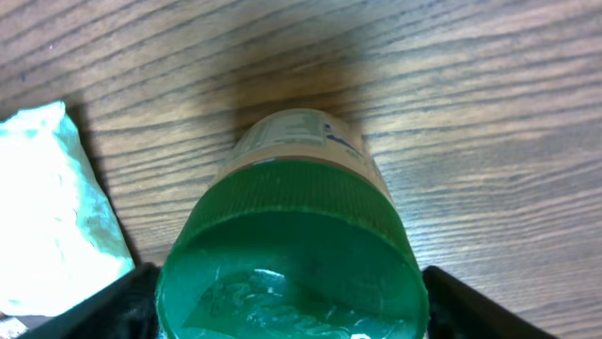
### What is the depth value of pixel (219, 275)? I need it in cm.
7 cm.

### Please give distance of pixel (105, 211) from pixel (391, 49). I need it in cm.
16 cm.

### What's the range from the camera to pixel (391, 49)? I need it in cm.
13 cm.

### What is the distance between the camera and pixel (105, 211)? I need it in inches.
6 in.

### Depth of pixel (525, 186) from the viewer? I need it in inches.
6 in.

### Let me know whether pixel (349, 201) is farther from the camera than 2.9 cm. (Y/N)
Y.

